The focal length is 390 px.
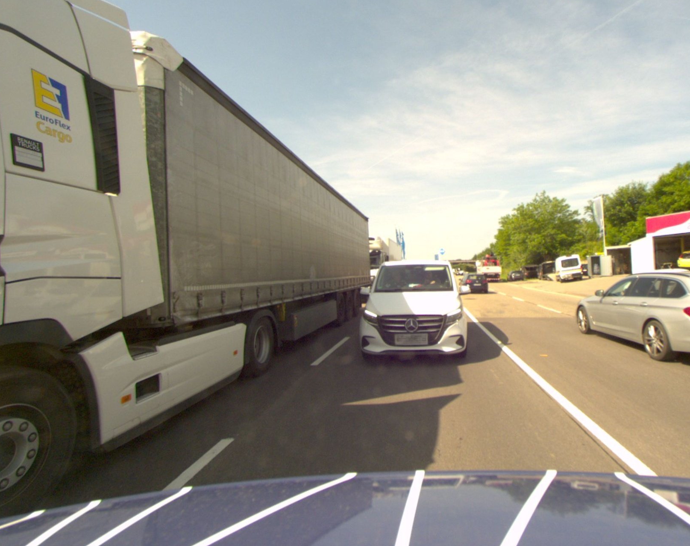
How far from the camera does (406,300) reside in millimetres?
6975

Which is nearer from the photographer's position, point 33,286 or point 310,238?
point 33,286

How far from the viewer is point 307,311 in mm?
9912

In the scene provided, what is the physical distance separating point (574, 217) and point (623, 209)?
10.2 metres

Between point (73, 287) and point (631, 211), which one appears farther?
point (631, 211)

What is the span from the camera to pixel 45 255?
318cm

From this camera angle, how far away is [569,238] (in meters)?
51.9

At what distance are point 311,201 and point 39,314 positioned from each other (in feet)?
21.7

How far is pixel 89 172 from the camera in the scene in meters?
3.57

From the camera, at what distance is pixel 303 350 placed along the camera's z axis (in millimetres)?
9196

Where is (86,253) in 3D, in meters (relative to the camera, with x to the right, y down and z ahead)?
(-1.94, -0.15, 3.51)

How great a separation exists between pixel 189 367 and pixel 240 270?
159 cm

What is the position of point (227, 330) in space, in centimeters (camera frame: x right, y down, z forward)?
(-155, 81, 591)

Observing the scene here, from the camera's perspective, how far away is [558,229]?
5291 centimetres

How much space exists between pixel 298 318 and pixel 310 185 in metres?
3.04

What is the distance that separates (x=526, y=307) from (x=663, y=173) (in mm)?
34128

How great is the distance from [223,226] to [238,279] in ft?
2.52

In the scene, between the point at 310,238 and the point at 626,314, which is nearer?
the point at 626,314

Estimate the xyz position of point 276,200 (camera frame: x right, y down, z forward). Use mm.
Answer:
(-1107, -1277, 7270)

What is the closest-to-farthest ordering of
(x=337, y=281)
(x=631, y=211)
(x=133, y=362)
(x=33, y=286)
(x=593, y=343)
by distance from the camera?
(x=33, y=286), (x=133, y=362), (x=593, y=343), (x=337, y=281), (x=631, y=211)

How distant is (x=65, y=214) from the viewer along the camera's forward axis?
11.0ft

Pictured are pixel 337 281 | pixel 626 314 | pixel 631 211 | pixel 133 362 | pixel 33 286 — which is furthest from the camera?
pixel 631 211

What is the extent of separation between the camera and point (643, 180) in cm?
3950
